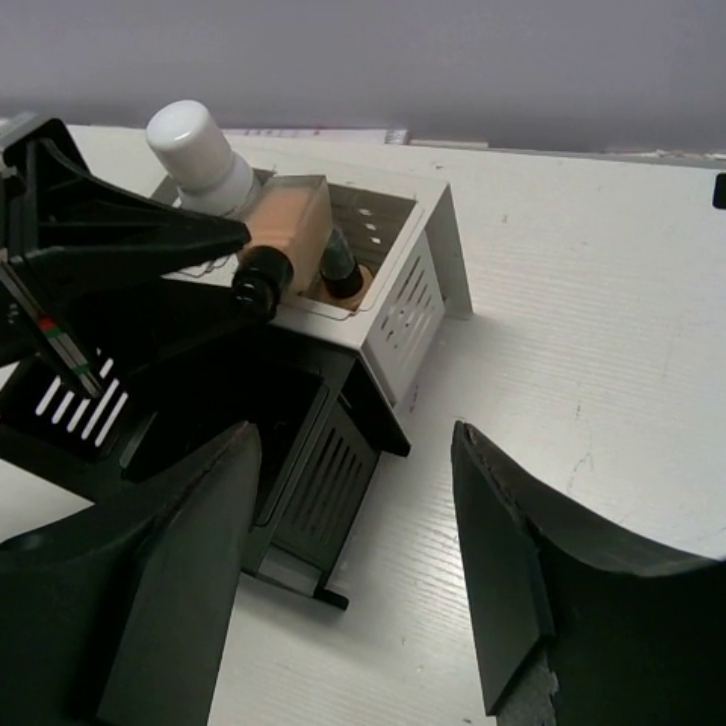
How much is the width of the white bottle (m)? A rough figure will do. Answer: The real width of the white bottle is roughly 0.03 m.
